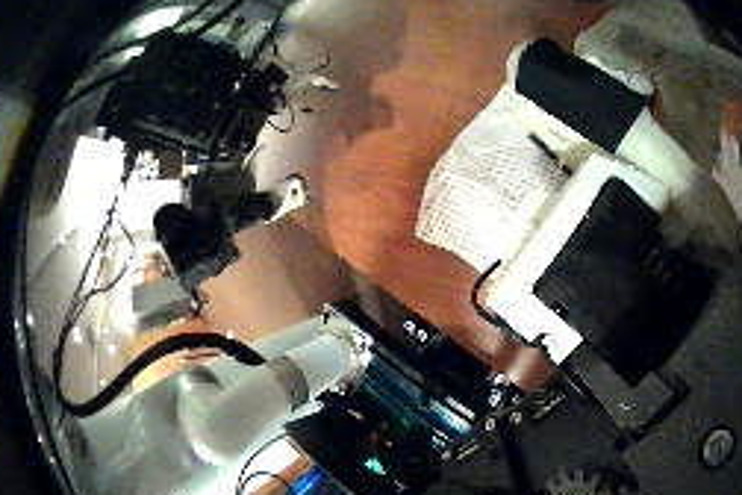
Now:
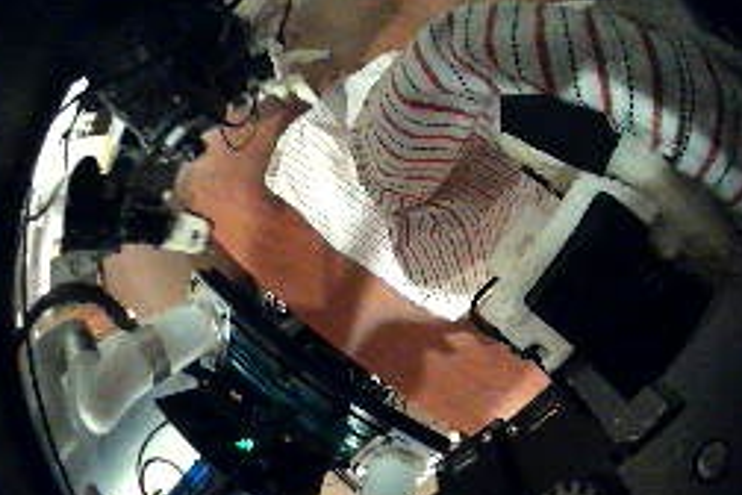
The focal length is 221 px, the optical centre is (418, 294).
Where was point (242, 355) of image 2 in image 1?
[378, 379]
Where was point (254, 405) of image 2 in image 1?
[381, 424]
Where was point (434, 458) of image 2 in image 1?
hidden
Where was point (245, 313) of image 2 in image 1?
[385, 341]
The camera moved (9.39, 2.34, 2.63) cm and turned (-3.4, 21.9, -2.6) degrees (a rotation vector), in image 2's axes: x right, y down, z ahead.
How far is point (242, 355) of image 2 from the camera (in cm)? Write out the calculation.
In image 1: (378, 379)
Lens distortion: too large to triangulate
Depth ≈ 34.3 cm
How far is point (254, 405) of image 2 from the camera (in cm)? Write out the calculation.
In image 1: (381, 424)
Lens distortion: too large to triangulate
Depth ≈ 37.8 cm
